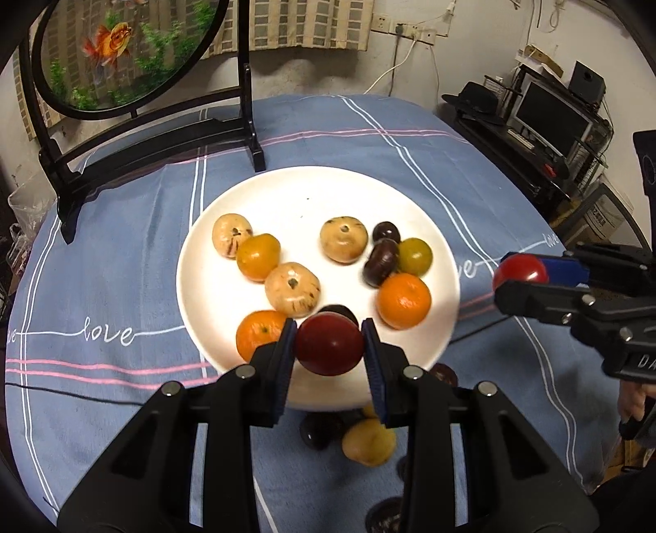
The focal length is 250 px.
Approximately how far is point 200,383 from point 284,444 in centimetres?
8.3

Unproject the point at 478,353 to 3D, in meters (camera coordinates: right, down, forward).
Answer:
(0.144, 0.089, 0.197)

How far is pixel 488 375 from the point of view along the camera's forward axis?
184 millimetres

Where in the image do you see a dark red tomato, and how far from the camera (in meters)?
[329, 343], 0.103 meters

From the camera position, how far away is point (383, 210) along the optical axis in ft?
0.918

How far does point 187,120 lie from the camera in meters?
0.403

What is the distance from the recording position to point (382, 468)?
0.143m

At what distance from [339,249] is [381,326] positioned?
7.8cm

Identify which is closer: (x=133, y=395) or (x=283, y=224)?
(x=133, y=395)

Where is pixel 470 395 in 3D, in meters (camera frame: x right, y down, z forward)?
(0.048, 0.046, 0.066)

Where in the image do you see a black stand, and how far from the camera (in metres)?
(164,142), 0.292 metres

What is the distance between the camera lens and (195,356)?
0.182 meters

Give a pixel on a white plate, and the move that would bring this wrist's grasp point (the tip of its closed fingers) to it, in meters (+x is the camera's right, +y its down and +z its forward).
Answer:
(311, 192), offset (-0.019, -0.114, 0.158)

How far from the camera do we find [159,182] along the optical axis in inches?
11.88

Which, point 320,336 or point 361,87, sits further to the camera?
point 361,87

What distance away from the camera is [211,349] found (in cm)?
15.7

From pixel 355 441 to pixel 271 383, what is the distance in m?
0.106

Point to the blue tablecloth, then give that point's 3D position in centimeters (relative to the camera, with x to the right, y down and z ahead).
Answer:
(122, 267), at (-23.2, 0.8, 21.6)

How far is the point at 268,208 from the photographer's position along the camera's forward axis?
271 mm

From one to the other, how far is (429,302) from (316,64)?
3.334 feet

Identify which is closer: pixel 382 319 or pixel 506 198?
pixel 382 319
